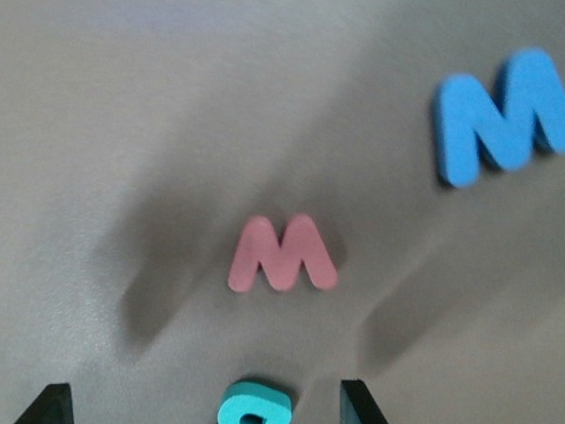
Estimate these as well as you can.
According to the camera on the gripper, do we move up or down to point at the blue letter at (538,117)? Tell me briefly.
Answer: Nudge it up.
How far off is the blue letter at (538,117) from whoever took this picture? Tell me briefly.
Answer: Its depth is about 131 millimeters.
How far to the left or right of where the gripper is pointing is the blue letter at (538,117)? Tell me briefly.
Answer: 98 millimeters right, approximately.
